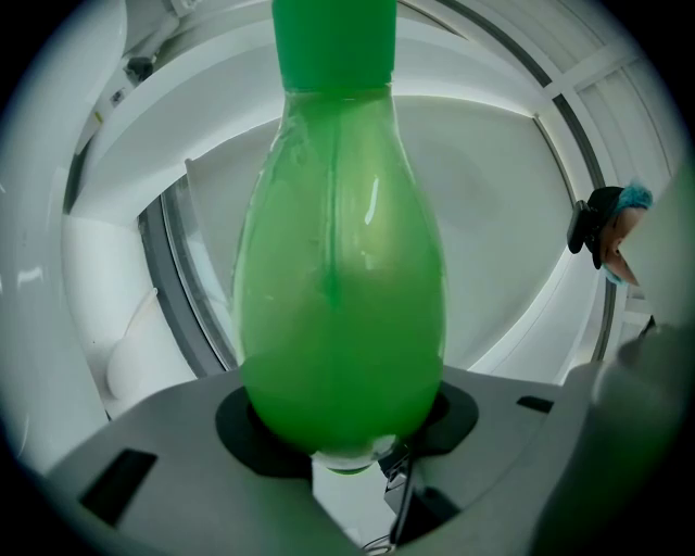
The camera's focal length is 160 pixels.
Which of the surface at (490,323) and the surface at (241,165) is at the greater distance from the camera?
surface at (490,323)

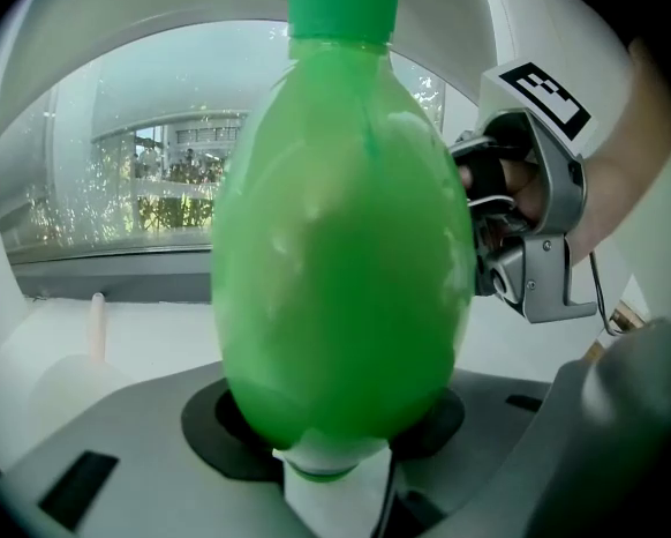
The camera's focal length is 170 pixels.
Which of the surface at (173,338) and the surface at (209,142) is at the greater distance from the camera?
surface at (209,142)

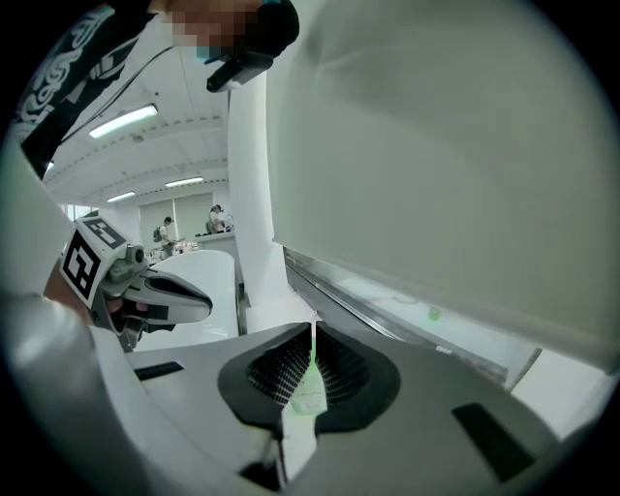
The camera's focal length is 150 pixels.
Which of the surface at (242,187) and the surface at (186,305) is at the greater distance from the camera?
surface at (242,187)

